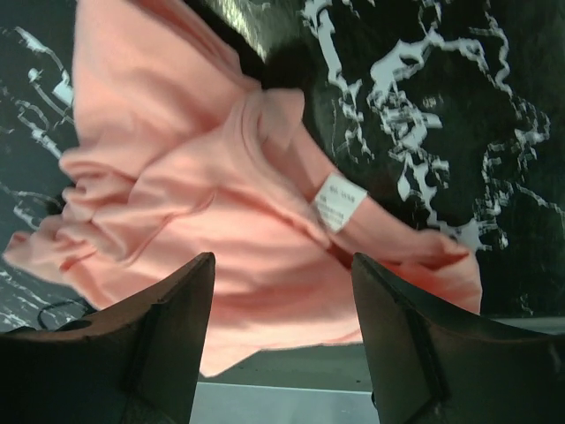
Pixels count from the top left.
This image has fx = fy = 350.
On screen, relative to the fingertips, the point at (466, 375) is lower.
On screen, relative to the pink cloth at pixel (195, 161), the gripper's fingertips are lower.
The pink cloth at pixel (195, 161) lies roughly 6.7 cm from the fingertips.
